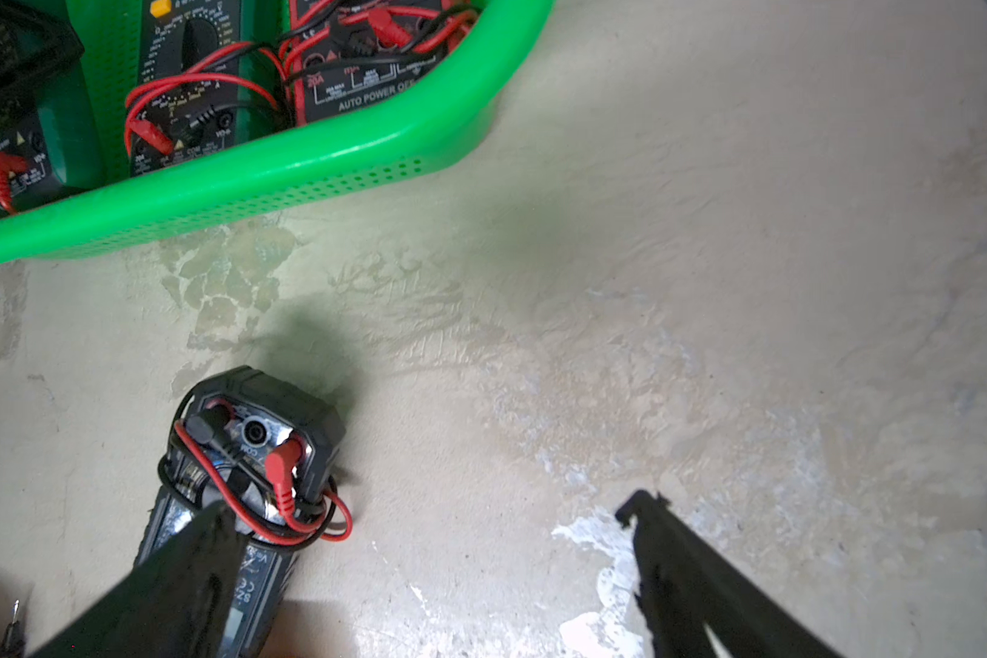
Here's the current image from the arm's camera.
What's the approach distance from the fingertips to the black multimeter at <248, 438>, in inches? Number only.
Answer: 2.7
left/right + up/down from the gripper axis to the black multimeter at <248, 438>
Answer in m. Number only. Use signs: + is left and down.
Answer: [+0.080, +0.042]
